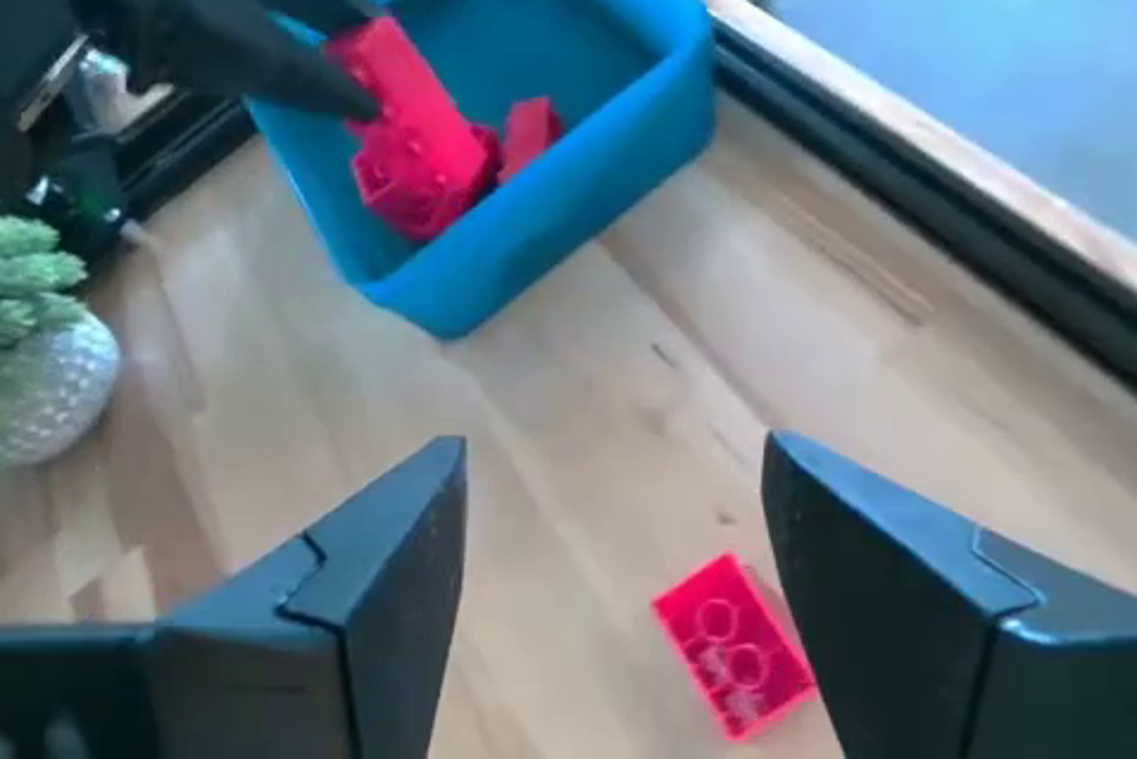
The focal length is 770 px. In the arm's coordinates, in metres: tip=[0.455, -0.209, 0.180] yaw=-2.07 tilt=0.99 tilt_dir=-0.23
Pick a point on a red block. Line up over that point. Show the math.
Red block: at (750, 667)
Spot straight below the gripper: (778, 660)
Gap right in the picture ≈ -0.009 m
Gap up in the picture ≈ -0.002 m
Picture right, in the arm's axes = (cos(yaw), sin(yaw)) = (cos(-2.07), sin(-2.07)) = (-0.479, -0.878)
Picture up, in the arm's axes = (-sin(yaw), cos(yaw)) = (0.878, -0.479)
Move = gap right × picture right + gap up × picture up = -0.009 × (-0.479, -0.878) + (-0.002) × (0.878, -0.479) = (0.003, 0.009) m
Target = tip + move = (0.455, -0.209) + (0.003, 0.009) = (0.458, -0.200) m
Distance to move = √(0.003² + 0.009²) = 0.009 m
Lined up before moving (within 0.02 m)? 0.009 < 0.02, so yes
